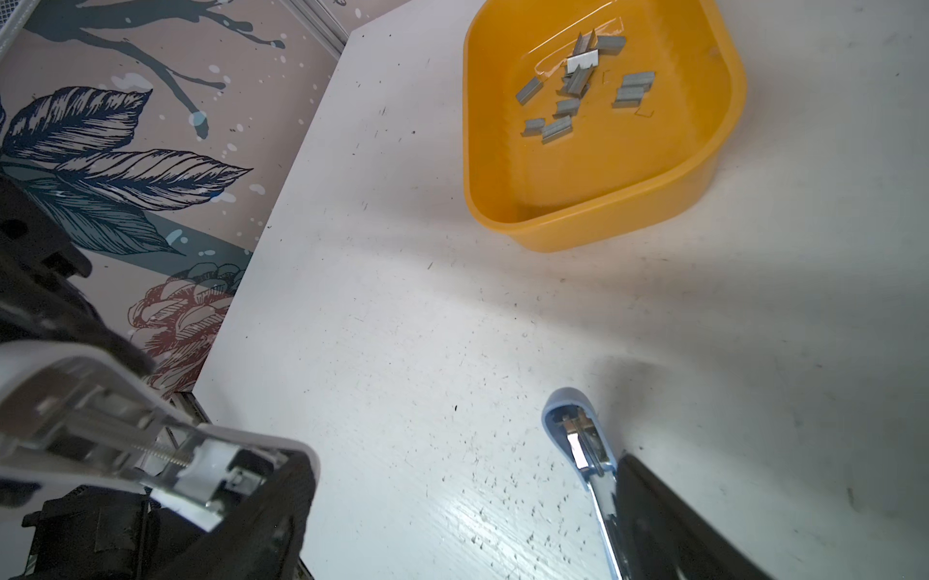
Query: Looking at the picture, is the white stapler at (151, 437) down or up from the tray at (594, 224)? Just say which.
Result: down
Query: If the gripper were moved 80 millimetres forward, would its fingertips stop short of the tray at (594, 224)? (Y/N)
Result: Y
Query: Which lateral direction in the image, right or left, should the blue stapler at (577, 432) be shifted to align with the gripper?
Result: left
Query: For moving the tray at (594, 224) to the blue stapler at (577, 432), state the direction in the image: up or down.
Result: down
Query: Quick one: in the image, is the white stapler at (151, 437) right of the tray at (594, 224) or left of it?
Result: left
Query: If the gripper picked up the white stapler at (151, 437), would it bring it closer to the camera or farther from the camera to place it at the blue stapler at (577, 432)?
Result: farther
